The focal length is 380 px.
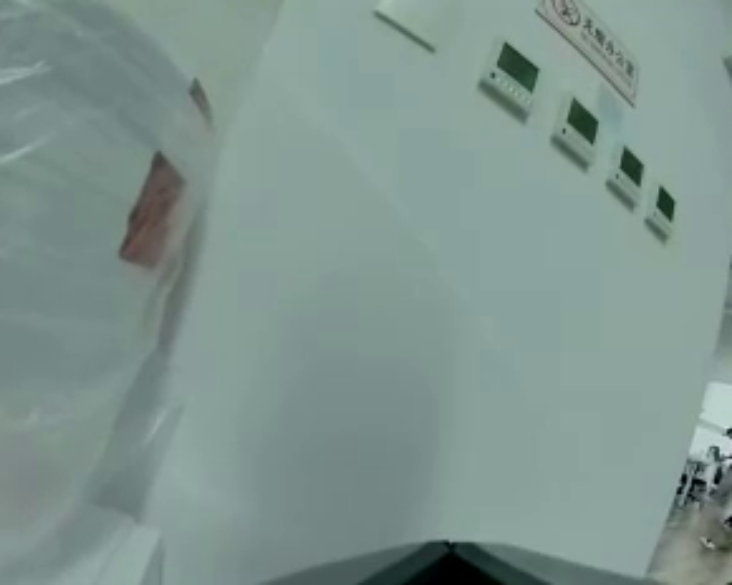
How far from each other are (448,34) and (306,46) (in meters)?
0.18

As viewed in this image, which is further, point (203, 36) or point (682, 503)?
point (682, 503)

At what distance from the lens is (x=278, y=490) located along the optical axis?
0.35 meters

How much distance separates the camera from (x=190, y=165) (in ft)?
0.71

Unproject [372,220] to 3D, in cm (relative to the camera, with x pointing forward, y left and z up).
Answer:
(39.7, -0.6, 7.4)

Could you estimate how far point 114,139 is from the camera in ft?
0.49

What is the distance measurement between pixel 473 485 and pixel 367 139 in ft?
1.40

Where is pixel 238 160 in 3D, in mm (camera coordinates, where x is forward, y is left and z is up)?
(356, 120, 124)

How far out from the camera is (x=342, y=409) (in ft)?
1.24

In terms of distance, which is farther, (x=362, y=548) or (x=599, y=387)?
(x=599, y=387)

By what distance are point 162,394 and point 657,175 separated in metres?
0.81

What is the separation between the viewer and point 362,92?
0.40m

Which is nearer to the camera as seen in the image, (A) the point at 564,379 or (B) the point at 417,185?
(B) the point at 417,185

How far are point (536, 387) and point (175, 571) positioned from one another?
47.8 cm

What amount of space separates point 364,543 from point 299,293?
28.6 cm

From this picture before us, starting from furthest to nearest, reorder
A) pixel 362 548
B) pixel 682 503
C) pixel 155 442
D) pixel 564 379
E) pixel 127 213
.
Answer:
1. pixel 682 503
2. pixel 564 379
3. pixel 362 548
4. pixel 155 442
5. pixel 127 213

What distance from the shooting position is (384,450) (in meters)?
0.39

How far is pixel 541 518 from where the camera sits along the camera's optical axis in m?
0.46

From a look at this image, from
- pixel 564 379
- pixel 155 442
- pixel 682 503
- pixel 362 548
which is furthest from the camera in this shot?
pixel 682 503

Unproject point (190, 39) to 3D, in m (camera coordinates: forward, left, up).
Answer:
(0.170, 0.088, 0.123)

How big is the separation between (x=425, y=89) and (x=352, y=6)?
126mm

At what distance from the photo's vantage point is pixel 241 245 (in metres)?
0.35

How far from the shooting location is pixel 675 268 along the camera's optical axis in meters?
0.59
